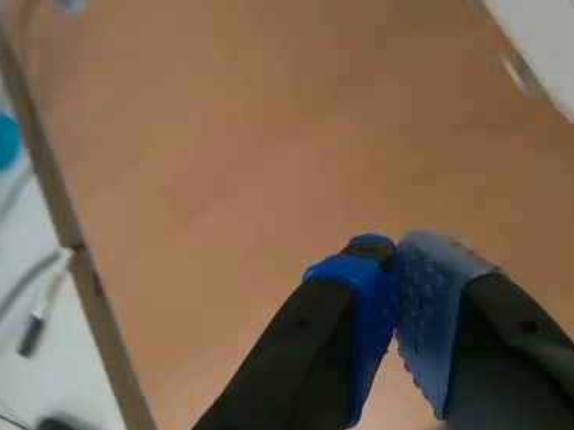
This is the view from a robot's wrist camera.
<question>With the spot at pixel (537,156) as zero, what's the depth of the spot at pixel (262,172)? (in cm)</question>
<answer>14</answer>
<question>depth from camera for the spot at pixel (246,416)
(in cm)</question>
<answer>7</answer>
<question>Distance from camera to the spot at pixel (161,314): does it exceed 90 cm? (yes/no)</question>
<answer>no</answer>
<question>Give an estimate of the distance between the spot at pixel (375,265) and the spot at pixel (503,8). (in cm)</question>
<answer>15</answer>
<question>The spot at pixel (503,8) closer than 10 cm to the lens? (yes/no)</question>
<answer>no</answer>
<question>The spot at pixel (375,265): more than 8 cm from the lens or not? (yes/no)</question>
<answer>yes</answer>
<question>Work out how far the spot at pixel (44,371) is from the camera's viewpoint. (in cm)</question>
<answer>71</answer>
